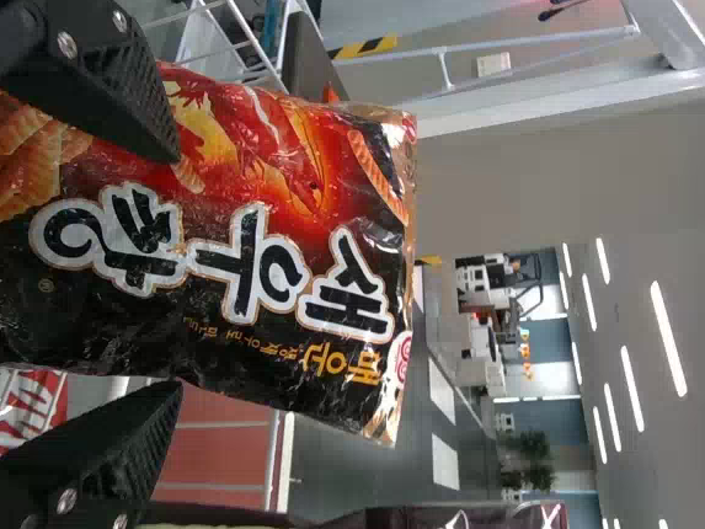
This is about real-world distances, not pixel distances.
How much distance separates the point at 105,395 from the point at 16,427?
0.145 ft

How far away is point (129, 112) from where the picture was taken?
0.399 ft

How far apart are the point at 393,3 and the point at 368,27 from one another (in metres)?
0.151

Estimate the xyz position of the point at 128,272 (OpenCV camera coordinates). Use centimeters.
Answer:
(-6.4, 0.2, 14.1)

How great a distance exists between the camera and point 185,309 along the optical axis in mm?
148

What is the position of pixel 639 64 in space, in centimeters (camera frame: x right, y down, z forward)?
(14.2, -10.0, 23.5)

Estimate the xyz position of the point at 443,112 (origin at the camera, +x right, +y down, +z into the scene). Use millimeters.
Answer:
(50, -83, 263)

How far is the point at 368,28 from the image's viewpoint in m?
2.079

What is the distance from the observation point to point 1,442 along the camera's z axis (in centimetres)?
20.3

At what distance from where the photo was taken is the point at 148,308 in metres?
0.145

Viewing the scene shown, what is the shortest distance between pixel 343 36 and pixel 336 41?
0.127 ft

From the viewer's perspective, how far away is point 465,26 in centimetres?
187.4

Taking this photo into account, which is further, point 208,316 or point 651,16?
point 651,16

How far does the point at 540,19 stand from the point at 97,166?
195.2 cm

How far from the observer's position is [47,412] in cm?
22.6

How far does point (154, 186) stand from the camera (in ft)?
0.473

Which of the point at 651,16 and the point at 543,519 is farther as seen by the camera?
the point at 651,16

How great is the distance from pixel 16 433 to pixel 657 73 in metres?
0.336

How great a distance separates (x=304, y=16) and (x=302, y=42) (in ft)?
0.329

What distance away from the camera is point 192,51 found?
5.982ft

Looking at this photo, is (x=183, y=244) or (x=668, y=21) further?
(x=668, y=21)
